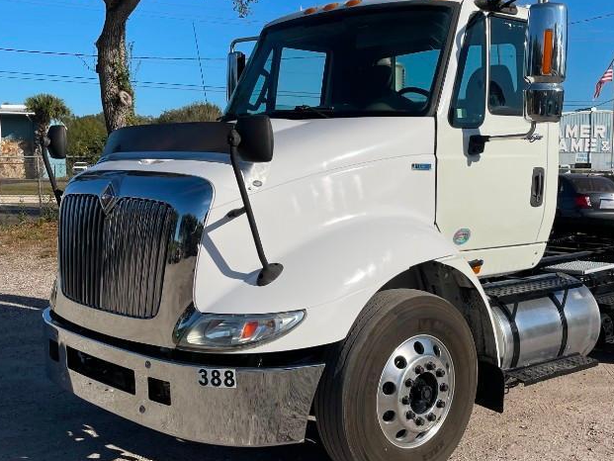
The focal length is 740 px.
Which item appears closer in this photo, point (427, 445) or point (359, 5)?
point (427, 445)

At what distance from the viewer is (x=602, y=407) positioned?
5.06 m

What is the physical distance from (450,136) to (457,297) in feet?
3.21

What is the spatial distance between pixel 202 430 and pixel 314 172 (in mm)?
1379

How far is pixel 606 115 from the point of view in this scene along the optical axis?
2363 inches

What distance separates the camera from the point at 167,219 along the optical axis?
3598 millimetres

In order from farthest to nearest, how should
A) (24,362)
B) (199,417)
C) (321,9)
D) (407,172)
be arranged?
(24,362)
(321,9)
(407,172)
(199,417)

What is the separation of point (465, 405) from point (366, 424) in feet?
2.38

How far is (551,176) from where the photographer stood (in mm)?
5196

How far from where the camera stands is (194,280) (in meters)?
3.49

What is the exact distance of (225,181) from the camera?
3.58 m

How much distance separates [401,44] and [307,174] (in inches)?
52.8

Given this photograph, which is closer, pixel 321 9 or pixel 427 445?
pixel 427 445

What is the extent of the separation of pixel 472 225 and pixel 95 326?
7.68 ft

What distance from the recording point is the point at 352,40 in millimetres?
4795

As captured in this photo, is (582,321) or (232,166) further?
(582,321)

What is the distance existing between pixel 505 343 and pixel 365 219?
134 centimetres

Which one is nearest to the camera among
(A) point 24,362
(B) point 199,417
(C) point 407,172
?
(B) point 199,417

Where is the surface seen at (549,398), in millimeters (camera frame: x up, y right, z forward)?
(-1238, 1788, 5289)

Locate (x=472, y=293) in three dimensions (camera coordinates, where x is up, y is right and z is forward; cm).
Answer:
(-37, 98, 430)

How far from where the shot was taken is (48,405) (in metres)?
5.37

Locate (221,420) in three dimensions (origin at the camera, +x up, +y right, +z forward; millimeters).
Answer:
(-880, -389, 3429)

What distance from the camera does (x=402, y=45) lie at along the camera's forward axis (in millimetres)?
4585
